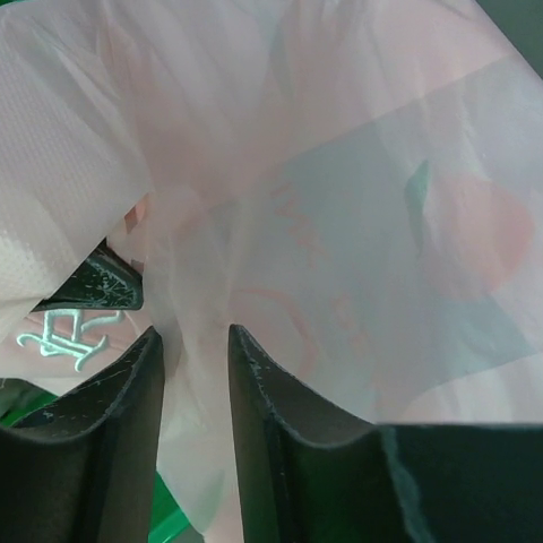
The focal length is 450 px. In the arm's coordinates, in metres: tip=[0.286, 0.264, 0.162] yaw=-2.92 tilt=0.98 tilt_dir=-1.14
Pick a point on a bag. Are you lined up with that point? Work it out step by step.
Bag: pixel (354, 170)
Going straight down, the gripper lands at: (257, 325)
Gap right in the image ≈ 0.057 m
Gap up in the image ≈ 0.095 m
Image right, in the arm's axes = (cos(yaw), sin(yaw)) = (cos(-2.92), sin(-2.92)) = (-0.976, -0.220)
Image up, in the arm's axes = (-sin(yaw), cos(yaw)) = (0.220, -0.976)
Move = gap right × image right + gap up × image up = 0.057 × (-0.976, -0.220) + 0.095 × (0.220, -0.976) = (-0.035, -0.105) m
Target = tip + move = (0.286, 0.264) + (-0.035, -0.105) = (0.251, 0.159) m
Length of the move = √((-0.035)² + (-0.105)²) = 0.111 m
Lined up (within 0.02 m)? 0.111 ≥ 0.02, so no
